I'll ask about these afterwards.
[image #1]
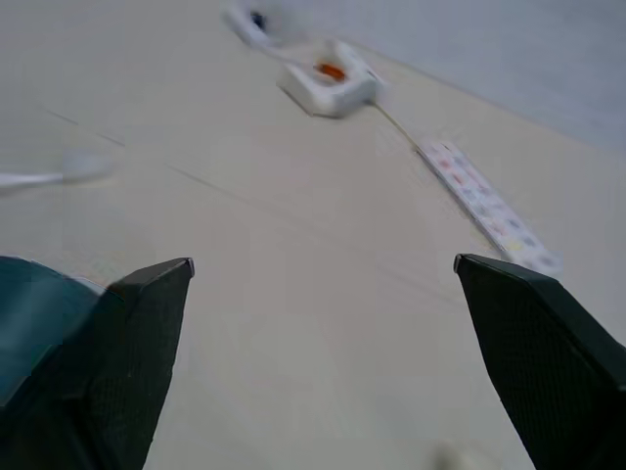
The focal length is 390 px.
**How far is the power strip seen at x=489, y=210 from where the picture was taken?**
445 mm

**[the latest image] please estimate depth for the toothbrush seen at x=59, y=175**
334 mm

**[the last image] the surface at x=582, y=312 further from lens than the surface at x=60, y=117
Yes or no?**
No

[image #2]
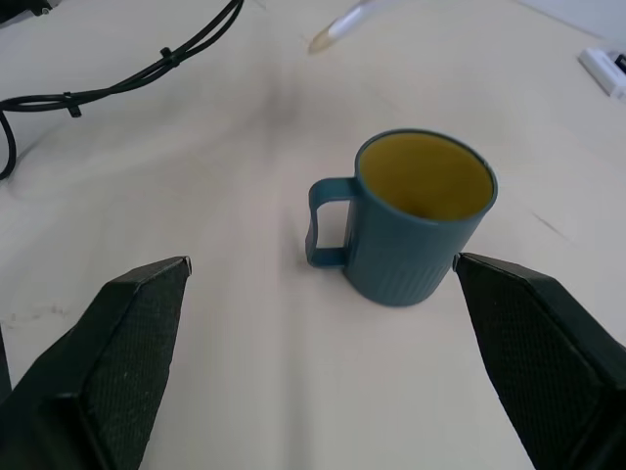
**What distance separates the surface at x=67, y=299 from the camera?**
256 mm

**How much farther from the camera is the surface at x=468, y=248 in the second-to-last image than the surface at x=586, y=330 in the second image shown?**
343 mm

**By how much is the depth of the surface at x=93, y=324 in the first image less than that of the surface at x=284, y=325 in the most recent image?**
189 mm

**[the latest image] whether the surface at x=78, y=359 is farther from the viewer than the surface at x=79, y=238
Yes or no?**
No

